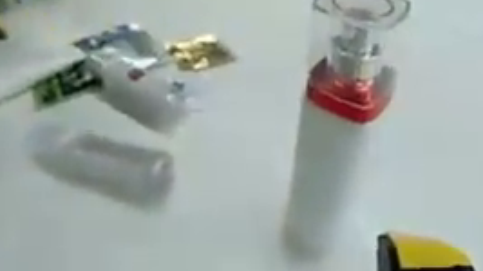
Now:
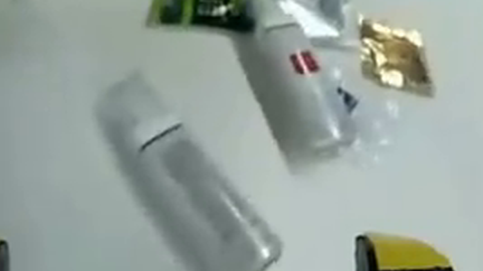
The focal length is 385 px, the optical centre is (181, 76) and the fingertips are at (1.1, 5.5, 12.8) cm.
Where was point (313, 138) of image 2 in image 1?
[165, 112]
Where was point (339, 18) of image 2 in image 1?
[153, 54]
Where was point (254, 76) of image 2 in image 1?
[114, 103]
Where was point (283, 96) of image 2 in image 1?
[136, 101]
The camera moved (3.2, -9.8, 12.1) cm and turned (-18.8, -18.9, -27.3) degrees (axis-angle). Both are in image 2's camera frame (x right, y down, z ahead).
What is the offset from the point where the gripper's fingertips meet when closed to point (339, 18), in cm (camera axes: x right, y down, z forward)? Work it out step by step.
In image 1: (153, 54)
Lens distortion: large, but it mostly cancels out here
Without the rotation = (153, 54) rotated by (18.8, 18.9, 27.3) degrees = (329, -59)
Parallax in y = -59 - 18 = -77 px
Pixels from centre = -59 - 76 = -135 px
Depth = (focal length * move down - pixels from centre * move ahead) / parallax = (385 * (-9.8) - (-135) * 12.1) / (-77) = (-3773 - (-1633.5)) / (-77) = -2139.5 / (-77) = 27.8 cm
Right of the camera ~ 12.2 cm
Down from the camera ~ -4.4 cm
From the fingertips = (right, down, depth) - fingertips = (12.2, -4.4, 27.8) - (1.1, 5.5, 12.8) = (11.1, -9.9, 15.0) cm
Between the fingers? no
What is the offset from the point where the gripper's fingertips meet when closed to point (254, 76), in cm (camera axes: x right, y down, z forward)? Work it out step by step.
In image 1: (114, 103)
Lens distortion: small
Without the rotation = (114, 103) rotated by (18.8, 18.9, 27.3) degrees = (264, -26)
Parallax in y = -26 - 76 = -102 px
Pixels from centre = -26 - 76 = -102 px
Depth = (focal length * move down - pixels from centre * move ahead) / parallax = (385 * (-9.8) - (-102) * 12.1) / (-102) = (-3773 - (-1234.2)) / (-102) = -2538.8 / (-102) = 24.9 cm
Right of the camera = (x - centre x) * depth / focal length = (254 - 181) * 24.9 / 385 = 4.7 cm
Down from the camera = (y - centre y) * depth / focal length = (76 - 76) * 24.9 / 385 = 0.0 cm
From the fingertips = (right, down, depth) - fingertips = (4.7, 0.0, 24.9) - (1.1, 5.5, 12.8) = (3.6, -5.5, 12.1) cm
Between the fingers? no
